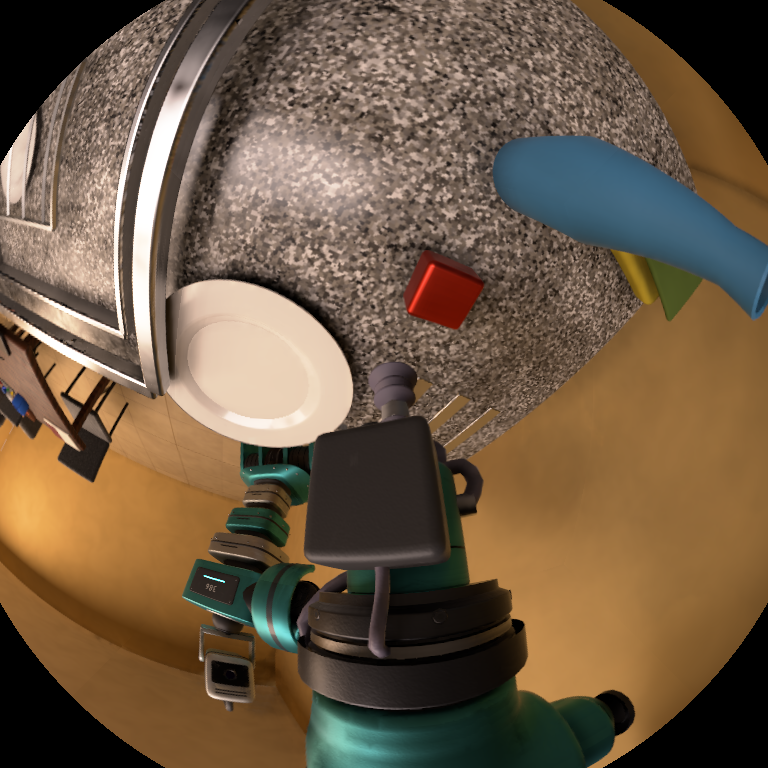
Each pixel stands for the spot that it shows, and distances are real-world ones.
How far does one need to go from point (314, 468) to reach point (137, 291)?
229 mm

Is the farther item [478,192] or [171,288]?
[171,288]

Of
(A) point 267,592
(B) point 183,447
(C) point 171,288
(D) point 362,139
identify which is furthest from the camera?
(B) point 183,447

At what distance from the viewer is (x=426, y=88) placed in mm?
101

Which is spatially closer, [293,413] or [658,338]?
[293,413]

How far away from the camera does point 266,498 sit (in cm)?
57.8

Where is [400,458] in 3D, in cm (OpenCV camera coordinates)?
(0.4, 1.7, 5.9)

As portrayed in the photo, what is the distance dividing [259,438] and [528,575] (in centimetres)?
66.2

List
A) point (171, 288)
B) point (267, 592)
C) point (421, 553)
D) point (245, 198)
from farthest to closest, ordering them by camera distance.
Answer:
point (267, 592) > point (171, 288) > point (245, 198) > point (421, 553)

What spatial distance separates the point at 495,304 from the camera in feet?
0.771

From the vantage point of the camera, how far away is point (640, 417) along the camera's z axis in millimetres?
368

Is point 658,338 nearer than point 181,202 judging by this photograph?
No

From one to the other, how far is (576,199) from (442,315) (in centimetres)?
13.5

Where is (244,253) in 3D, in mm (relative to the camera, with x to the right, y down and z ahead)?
(-119, -112, 188)

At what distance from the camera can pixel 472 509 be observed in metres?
0.079

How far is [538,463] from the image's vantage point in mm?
579

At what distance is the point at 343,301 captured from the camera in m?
0.230

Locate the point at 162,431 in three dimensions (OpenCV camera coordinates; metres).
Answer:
(-2.189, 0.469, 1.966)

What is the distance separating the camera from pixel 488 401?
33.8cm

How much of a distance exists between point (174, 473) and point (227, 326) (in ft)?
12.586

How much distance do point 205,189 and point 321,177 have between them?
0.326 feet

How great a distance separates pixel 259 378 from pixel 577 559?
26.93 inches

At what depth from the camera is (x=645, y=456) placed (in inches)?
13.10
